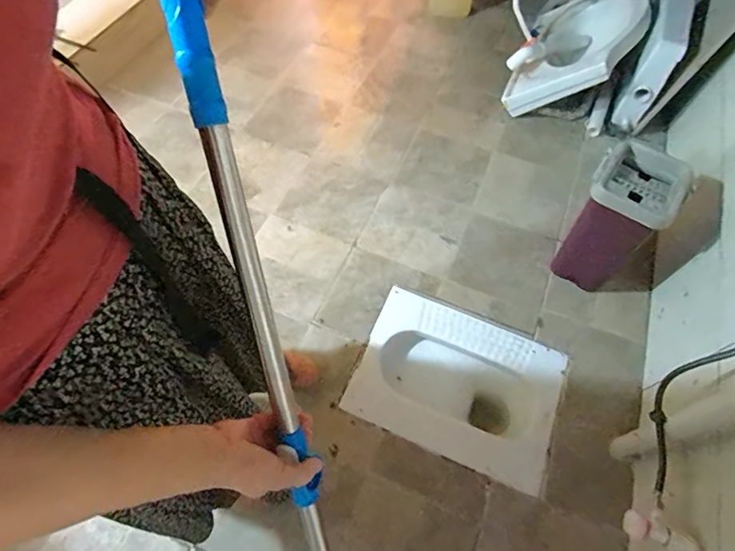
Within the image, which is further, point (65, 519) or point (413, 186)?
point (413, 186)

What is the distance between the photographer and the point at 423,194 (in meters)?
1.619

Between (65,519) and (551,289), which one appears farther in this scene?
(551,289)

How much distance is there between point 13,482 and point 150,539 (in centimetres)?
86.8

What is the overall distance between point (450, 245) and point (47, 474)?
1189 mm

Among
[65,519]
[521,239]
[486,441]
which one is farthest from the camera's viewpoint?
[521,239]

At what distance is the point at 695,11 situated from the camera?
145.8 centimetres

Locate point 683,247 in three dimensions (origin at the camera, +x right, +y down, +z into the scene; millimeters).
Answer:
(831, -72, 1220)

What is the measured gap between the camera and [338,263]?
4.449 feet

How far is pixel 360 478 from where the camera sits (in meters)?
1.084

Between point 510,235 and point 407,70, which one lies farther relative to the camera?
point 407,70

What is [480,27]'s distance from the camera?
1.853 m

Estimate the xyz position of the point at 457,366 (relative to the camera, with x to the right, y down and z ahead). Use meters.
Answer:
(0.251, 0.253, 1.294)

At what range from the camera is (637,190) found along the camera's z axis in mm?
1105

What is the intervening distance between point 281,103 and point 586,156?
3.645 feet

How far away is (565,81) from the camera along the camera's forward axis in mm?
1489

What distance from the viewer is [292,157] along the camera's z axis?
5.074 feet

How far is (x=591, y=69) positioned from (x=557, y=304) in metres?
0.743

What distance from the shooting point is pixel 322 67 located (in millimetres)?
1909

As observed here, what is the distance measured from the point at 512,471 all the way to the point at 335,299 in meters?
0.626

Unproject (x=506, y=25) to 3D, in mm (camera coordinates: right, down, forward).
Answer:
(530, -952, 1763)

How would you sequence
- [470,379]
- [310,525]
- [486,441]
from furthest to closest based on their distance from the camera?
[470,379] → [486,441] → [310,525]

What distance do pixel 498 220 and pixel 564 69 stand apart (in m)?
0.514
